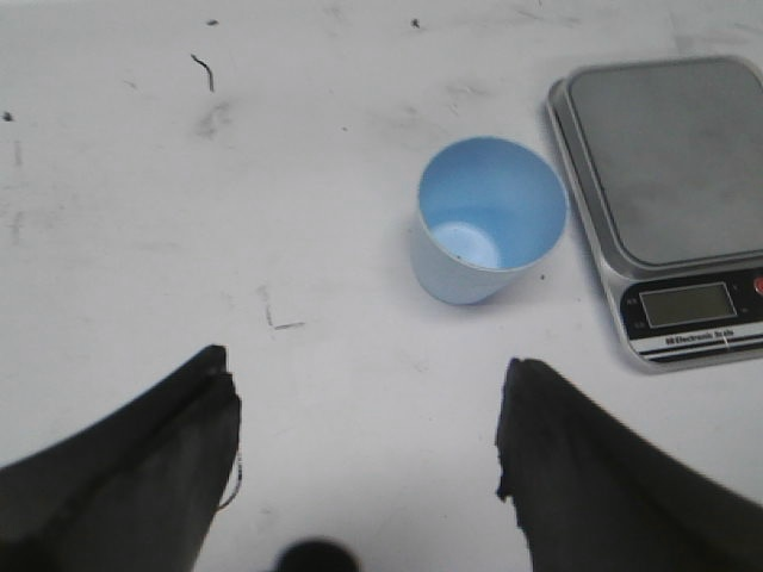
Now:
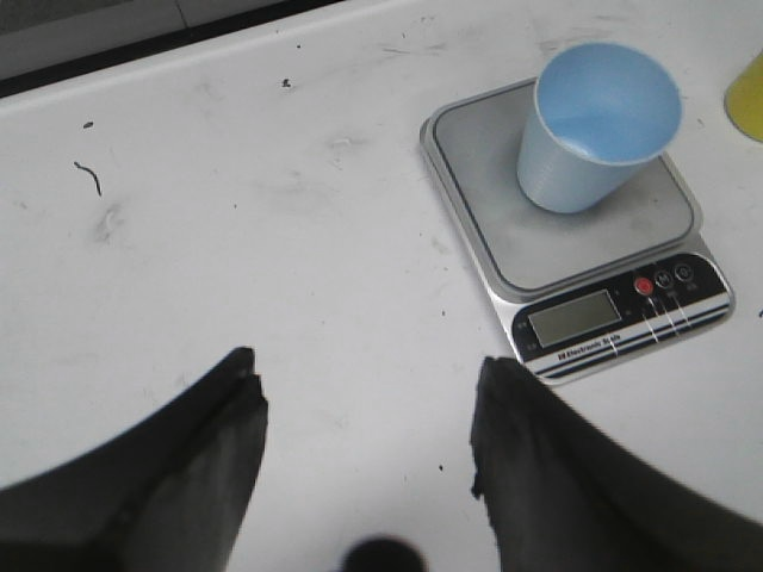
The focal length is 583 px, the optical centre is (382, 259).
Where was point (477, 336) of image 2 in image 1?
[575, 307]
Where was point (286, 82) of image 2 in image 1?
[416, 23]
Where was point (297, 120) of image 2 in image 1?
[420, 60]
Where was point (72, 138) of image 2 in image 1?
[193, 32]
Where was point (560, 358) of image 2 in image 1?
[668, 342]
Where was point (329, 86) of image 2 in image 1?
[457, 34]
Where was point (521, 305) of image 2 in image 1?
[634, 281]
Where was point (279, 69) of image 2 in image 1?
[411, 9]
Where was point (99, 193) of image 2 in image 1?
[211, 89]
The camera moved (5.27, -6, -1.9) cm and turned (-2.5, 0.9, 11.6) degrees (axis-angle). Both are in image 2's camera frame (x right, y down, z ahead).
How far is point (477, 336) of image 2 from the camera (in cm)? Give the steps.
Same point in image 1: (575, 307)
Lens distortion: small
With the camera's turn undone = (575, 307) rotated by (2.5, -0.9, -11.6) degrees = (568, 243)
Disparity in y = 243 - 336 = -93 px
Pixels from centre = 243 - 259 = -16 px
Depth = (focal length * move down - pixels from centre * move ahead) / disparity = (583 * (-6) - (-16) * (-1.9)) / (-93) = (-3498 - 30.4) / (-93) = -3528.4 / (-93) = 37.9 cm
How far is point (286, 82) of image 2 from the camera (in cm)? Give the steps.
Same point in image 1: (416, 23)
Lens distortion: small
With the camera's turn undone = (416, 23) rotated by (2.5, -0.9, -11.6) degrees = (356, -8)
Disparity in y = -8 - 82 = -90 px
Pixels from centre = -8 - 259 = -267 px
Depth = (focal length * move down - pixels from centre * move ahead) / disparity = (583 * (-6) - (-267) * (-1.9)) / (-90) = (-3498 - 507.3) / (-90) = -4005.3 / (-90) = 44.5 cm
